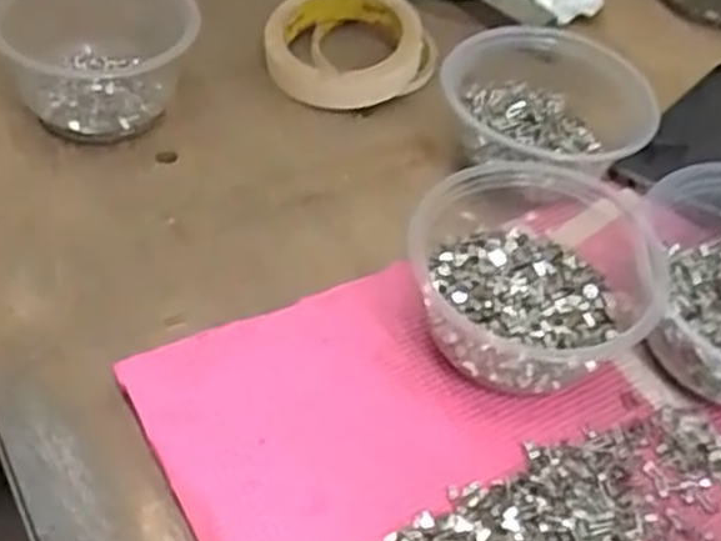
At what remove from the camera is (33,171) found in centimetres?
50.3

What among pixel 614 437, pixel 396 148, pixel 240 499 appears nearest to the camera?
pixel 240 499

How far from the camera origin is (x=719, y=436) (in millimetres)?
431

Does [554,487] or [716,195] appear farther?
[716,195]

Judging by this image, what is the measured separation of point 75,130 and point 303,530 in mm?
269

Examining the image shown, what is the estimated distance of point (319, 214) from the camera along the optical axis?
50.8 cm

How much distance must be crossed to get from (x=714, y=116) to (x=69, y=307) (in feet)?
1.648

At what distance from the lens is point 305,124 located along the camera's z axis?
1.840 feet

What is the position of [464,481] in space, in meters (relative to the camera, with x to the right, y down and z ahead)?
(0.046, 0.094, 0.403)

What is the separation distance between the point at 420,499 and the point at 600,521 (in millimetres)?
76

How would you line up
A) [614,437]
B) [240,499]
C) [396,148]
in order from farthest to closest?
1. [396,148]
2. [614,437]
3. [240,499]

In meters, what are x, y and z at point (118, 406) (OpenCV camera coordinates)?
(-0.113, 0.063, 0.414)

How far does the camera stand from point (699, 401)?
0.441 m

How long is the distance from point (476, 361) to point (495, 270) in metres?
0.055

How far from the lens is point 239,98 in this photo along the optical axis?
57.8 centimetres

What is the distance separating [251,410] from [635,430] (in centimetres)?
17.9

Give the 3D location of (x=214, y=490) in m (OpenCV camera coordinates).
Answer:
(-0.063, 0.094, 0.382)

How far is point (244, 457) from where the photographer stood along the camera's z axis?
1.288ft

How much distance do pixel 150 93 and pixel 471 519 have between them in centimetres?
31.9

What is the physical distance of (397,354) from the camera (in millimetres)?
443

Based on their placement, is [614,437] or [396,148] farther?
[396,148]

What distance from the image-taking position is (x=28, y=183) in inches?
19.59

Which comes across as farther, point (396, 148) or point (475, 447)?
point (396, 148)
